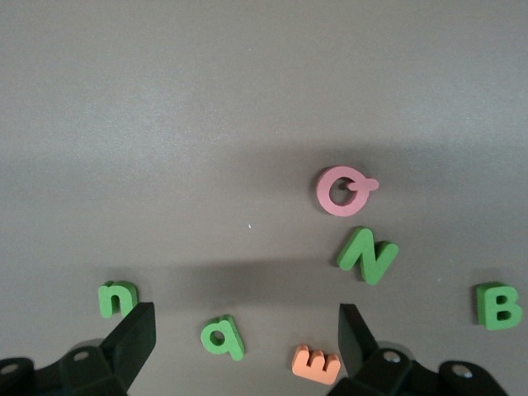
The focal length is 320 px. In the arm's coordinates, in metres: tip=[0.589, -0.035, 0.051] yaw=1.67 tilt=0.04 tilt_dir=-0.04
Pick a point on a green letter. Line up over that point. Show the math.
Green letter: at (499, 313)
Spot straight below the gripper: (252, 280)
Offset right in the image ≈ 0.174 m
Offset up in the image ≈ -0.027 m
Image right, in the arm's axes = (cos(yaw), sin(yaw)) = (cos(1.67), sin(1.67)) = (-0.099, 0.995)
Image up, in the arm's axes = (-sin(yaw), cos(yaw)) = (-0.995, -0.099)
Move = offset right * image right + offset up * image up = 0.174 * (-0.099, 0.995) + (-0.027) * (-0.995, -0.099) = (0.010, 0.176) m
New position = tip + move = (0.589, -0.035) + (0.010, 0.176) = (0.599, 0.141) m
Distance to move = sqrt(0.010^2 + 0.176^2) = 0.176 m
Lined up before moving (within 0.02 m)? 0.176 >= 0.02, so no
